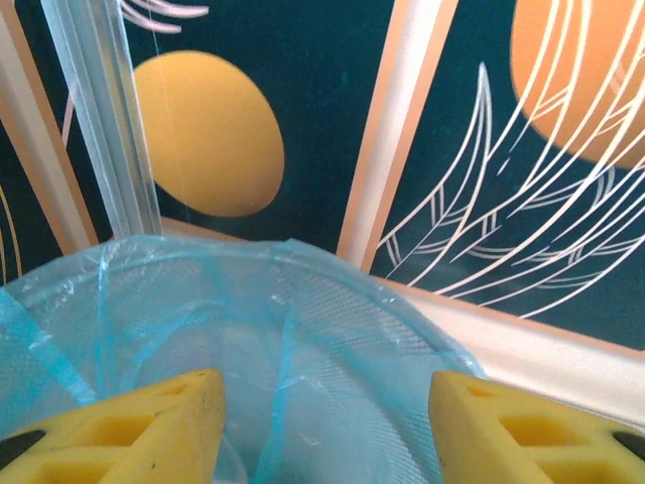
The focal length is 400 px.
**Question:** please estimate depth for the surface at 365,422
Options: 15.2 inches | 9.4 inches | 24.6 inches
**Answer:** 9.4 inches

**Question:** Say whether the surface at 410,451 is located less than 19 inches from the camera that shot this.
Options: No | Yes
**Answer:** Yes

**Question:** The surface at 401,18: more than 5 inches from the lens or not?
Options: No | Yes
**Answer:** Yes

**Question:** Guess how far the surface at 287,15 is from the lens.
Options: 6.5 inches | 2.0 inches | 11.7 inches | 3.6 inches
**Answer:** 11.7 inches

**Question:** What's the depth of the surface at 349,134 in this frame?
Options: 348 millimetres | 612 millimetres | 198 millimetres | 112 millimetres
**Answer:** 348 millimetres

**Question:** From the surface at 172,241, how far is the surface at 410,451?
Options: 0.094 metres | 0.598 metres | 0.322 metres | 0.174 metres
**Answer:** 0.174 metres

